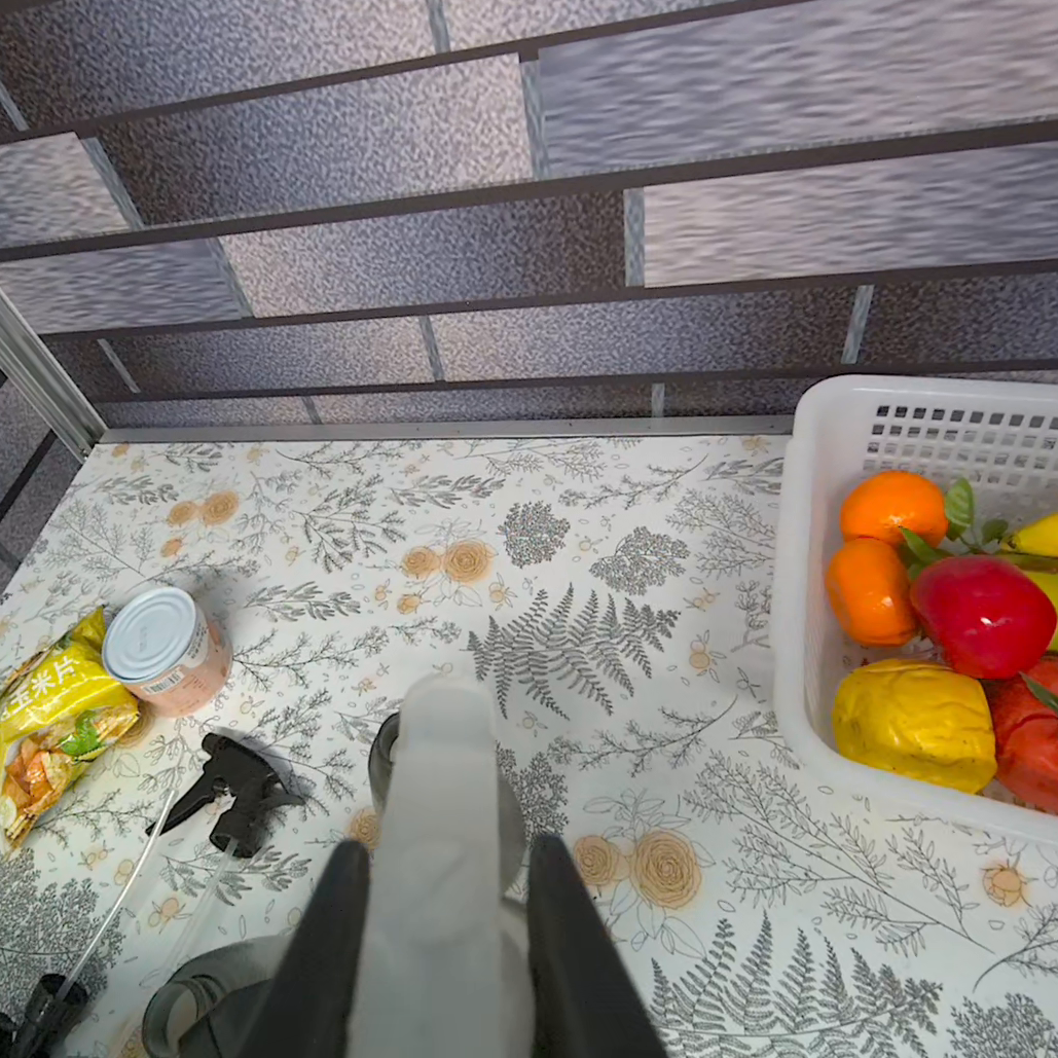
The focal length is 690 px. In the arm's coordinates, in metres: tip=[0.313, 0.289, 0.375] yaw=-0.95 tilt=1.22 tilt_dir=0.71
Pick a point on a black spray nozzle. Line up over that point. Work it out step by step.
Black spray nozzle: at (241, 791)
Going straight down, the gripper lands at: (445, 878)
Offset right in the image ≈ -0.221 m
Offset up in the image ≈ 0.148 m
Image right, in the arm's axes = (cos(yaw), sin(yaw)) = (cos(-0.95), sin(-0.95)) = (0.582, -0.813)
Image up, in the arm's axes = (-sin(yaw), cos(yaw)) = (0.813, 0.582)
Move = offset right × image right + offset up × image up = -0.221 × (0.582, -0.813) + 0.148 × (0.813, 0.582) = (-0.008, 0.266) m
New position = tip + move = (0.313, 0.289) + (-0.008, 0.266) = (0.305, 0.555) m
Distance to move = √((-0.008)² + 0.266²) = 0.266 m
Lined up before moving (within 0.02 m)? 0.266 ≥ 0.02, so no
